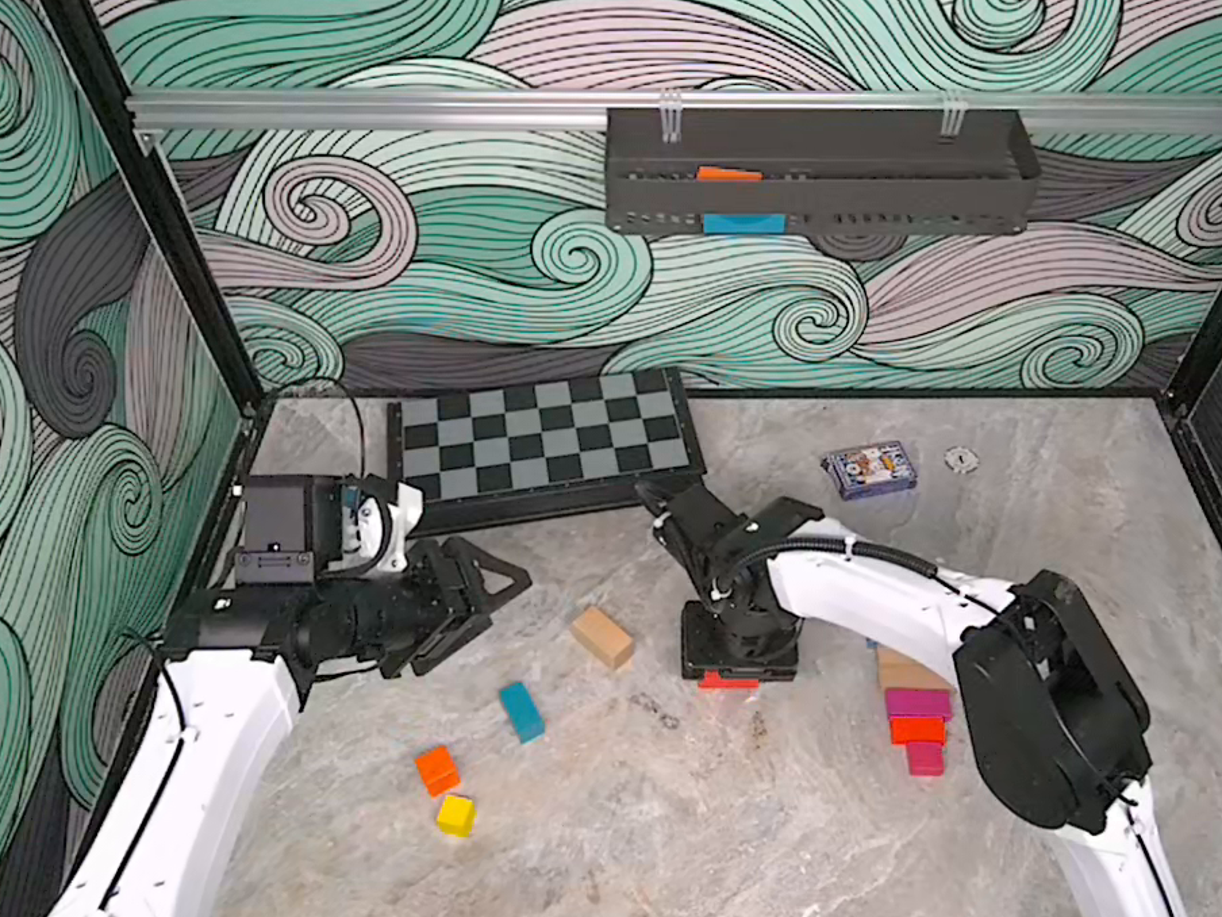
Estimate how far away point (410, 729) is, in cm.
94.7
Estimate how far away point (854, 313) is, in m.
1.203
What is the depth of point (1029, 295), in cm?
117.2
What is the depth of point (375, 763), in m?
0.925
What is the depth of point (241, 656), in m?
0.539
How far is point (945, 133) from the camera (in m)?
0.962
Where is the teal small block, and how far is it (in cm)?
(527, 720), 94.0 cm
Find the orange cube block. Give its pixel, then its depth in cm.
(437, 770), 89.6 cm
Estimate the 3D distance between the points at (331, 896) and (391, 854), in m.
0.057
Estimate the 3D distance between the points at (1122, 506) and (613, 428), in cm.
59.5
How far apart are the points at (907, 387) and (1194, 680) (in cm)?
48.3
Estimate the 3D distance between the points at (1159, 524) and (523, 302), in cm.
77.9
